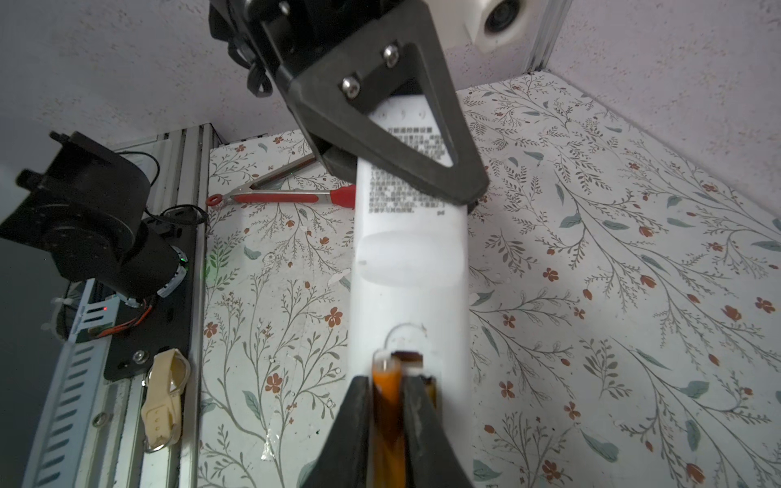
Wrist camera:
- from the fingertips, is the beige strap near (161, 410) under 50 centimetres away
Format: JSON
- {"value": true}
